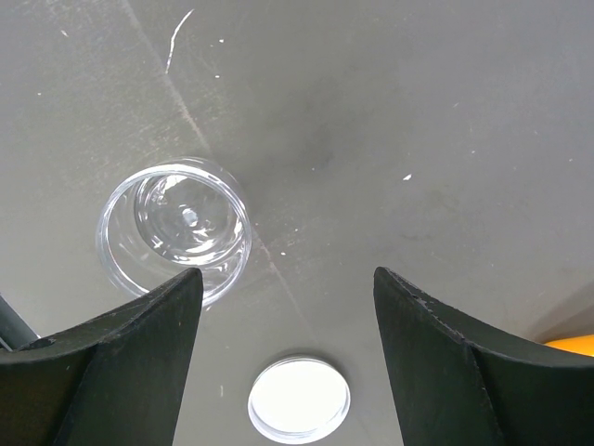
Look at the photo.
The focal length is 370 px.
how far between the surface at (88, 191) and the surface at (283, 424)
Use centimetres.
24.7 centimetres
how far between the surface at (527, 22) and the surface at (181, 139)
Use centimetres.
24.6 centimetres
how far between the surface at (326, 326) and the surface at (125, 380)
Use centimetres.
22.9 centimetres
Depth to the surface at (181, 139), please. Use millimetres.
241 millimetres
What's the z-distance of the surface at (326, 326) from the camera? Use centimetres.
29.5 centimetres
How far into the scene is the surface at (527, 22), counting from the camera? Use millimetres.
242 millimetres
